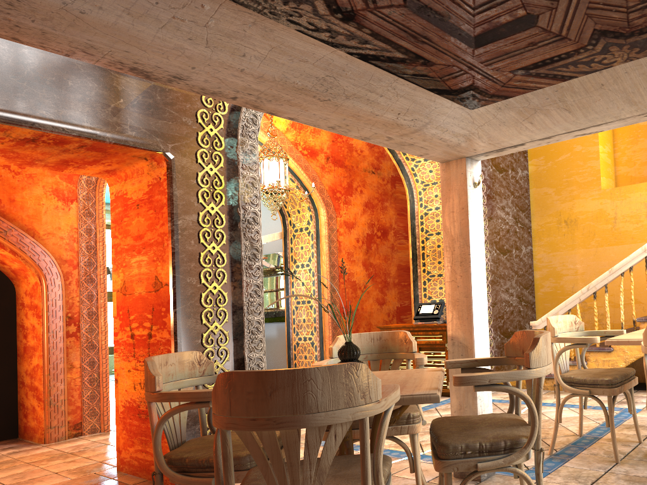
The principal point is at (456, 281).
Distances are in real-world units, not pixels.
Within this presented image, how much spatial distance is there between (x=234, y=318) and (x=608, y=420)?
3.35 m

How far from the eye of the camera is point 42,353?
20.6 ft

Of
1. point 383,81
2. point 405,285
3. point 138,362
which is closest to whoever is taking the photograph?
point 383,81

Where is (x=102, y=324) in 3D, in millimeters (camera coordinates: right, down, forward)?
(-4389, 549, 6740)

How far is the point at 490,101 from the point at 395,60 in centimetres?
80

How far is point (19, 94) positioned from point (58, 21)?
228cm

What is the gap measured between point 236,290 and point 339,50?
2.96 metres

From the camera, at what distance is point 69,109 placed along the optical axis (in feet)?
12.6

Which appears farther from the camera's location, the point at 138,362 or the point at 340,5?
the point at 138,362

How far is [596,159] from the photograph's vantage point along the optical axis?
8949mm

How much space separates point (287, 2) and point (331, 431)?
5.38 ft

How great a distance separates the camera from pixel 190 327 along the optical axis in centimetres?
446

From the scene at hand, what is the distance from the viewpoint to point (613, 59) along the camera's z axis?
2762mm

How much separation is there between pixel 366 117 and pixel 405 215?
8711mm

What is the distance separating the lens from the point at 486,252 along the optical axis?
328 inches

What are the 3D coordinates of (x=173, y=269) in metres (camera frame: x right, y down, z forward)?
(-2.29, -0.09, 4.40)

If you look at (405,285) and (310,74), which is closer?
(310,74)

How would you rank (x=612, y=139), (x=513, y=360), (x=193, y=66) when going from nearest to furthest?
(x=193, y=66)
(x=513, y=360)
(x=612, y=139)

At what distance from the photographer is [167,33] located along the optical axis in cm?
208

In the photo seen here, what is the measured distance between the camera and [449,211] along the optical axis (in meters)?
4.21

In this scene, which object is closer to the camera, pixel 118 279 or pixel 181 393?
pixel 181 393

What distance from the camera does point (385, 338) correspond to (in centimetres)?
412

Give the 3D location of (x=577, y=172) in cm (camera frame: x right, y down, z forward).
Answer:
(208, -184, 913)
